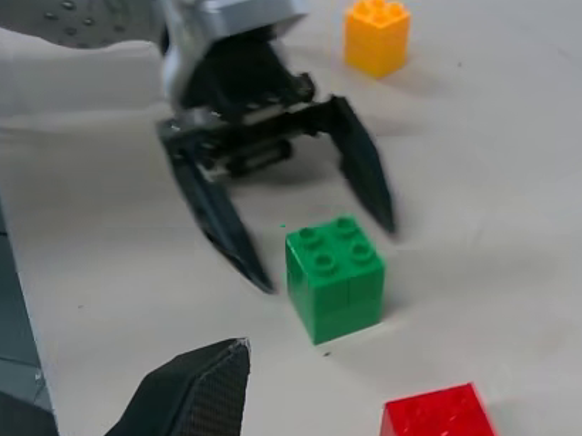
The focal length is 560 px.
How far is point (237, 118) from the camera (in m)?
0.233
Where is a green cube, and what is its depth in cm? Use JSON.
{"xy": [337, 270], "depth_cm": 21.1}
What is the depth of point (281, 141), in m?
0.274
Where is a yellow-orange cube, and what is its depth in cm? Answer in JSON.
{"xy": [378, 22], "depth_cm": 33.8}
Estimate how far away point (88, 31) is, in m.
0.267
